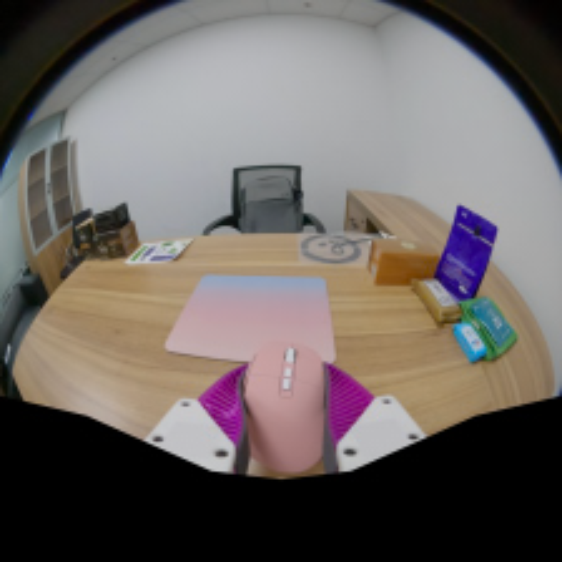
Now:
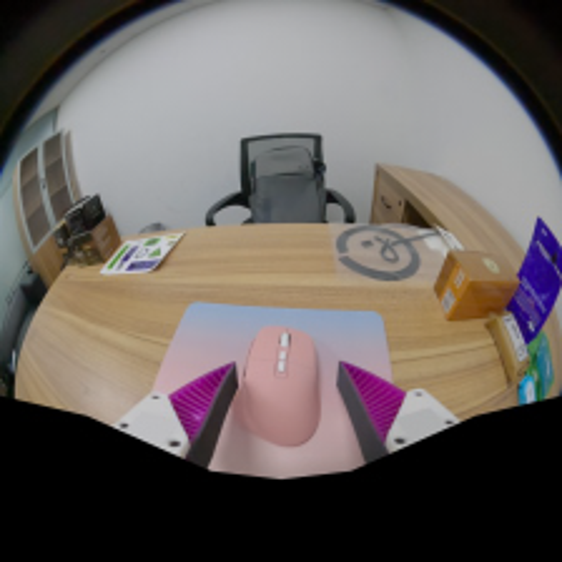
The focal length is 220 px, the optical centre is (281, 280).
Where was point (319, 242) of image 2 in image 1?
[290, 244]
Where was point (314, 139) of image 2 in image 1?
[295, 169]
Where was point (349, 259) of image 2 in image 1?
[309, 253]
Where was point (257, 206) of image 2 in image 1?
[245, 227]
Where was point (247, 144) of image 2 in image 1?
[238, 173]
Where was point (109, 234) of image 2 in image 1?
[131, 235]
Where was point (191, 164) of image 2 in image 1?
[188, 188]
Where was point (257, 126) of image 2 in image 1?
[247, 157]
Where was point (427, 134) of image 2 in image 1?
[398, 159]
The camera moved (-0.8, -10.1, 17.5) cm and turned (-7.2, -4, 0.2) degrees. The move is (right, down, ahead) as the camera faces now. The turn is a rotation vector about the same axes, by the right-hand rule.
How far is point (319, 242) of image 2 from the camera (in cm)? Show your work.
In image 1: (290, 244)
Lens distortion: small
Without the rotation = (290, 244) rotated by (7.2, 4, -0.2) degrees = (306, 215)
Shift in y = 215 − 242 = -27 px
Pixels from centre = 215 − 280 = -65 px
Depth = (focal length × move down − pixels from centre × move ahead) / shift = (220 × (-10.1) − (-65) × 17.5) / (-27) = (-2222 − (-1137.5)) / (-27) = -1084.5 / (-27) = 40.2 cm
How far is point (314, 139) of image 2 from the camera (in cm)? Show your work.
In image 1: (295, 169)
Lens distortion: too large to triangulate
Depth by eye ≈ 94.1 cm
